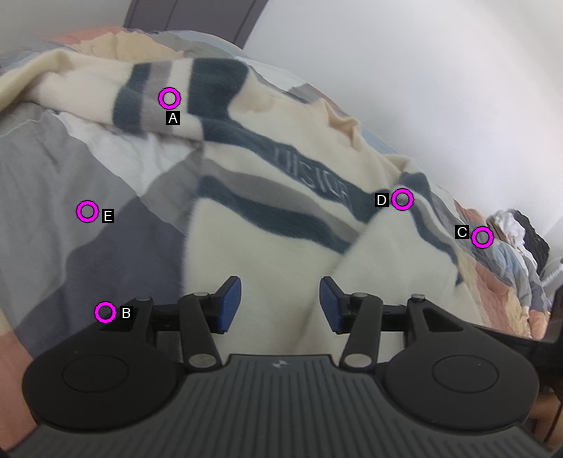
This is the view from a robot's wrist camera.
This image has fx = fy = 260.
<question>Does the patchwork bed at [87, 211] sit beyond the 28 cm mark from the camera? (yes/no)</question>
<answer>no</answer>
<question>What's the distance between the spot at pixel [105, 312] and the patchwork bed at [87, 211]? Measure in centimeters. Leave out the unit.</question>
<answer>9</answer>
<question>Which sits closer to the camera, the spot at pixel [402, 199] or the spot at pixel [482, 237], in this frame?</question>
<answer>spot at pixel [402, 199]</answer>
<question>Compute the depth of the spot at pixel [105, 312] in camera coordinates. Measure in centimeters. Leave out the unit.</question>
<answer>14</answer>
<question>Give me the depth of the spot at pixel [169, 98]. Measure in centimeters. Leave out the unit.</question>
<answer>29</answer>
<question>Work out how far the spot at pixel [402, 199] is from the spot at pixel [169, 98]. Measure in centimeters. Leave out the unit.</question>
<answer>38</answer>
